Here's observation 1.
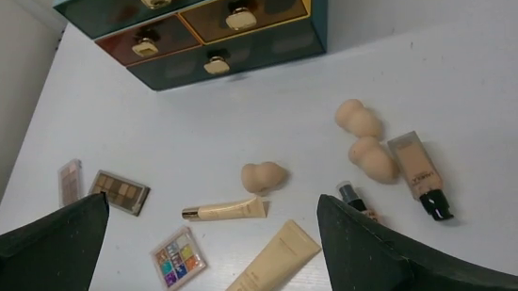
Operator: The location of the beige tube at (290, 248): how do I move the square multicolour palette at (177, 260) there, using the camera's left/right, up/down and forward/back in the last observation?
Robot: Right by 14.7 cm, up by 3.6 cm, back by 7.9 cm
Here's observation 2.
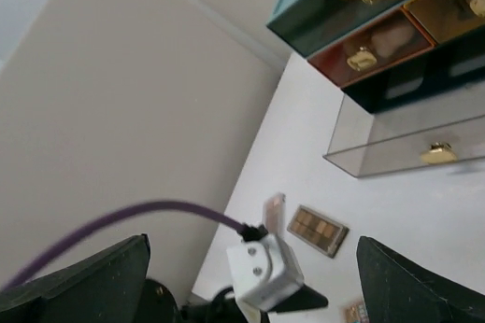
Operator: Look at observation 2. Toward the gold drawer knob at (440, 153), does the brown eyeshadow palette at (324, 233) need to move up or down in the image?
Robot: Up
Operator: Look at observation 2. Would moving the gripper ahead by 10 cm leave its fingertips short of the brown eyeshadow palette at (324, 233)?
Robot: Yep
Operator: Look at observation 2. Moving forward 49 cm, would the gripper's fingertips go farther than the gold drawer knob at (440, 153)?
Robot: Yep
